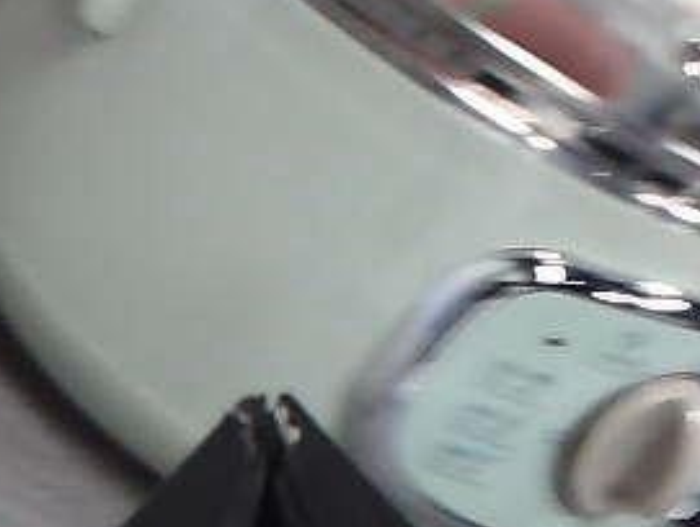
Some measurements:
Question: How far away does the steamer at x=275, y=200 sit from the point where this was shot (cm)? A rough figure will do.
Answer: 25 cm

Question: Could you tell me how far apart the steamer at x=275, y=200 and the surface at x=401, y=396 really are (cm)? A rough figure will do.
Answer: 5 cm

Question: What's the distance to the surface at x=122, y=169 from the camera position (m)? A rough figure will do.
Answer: 0.26 m

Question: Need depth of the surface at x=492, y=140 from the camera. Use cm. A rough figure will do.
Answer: 23 cm

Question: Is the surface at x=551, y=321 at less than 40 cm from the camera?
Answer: yes

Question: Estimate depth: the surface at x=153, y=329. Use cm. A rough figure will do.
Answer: 27 cm

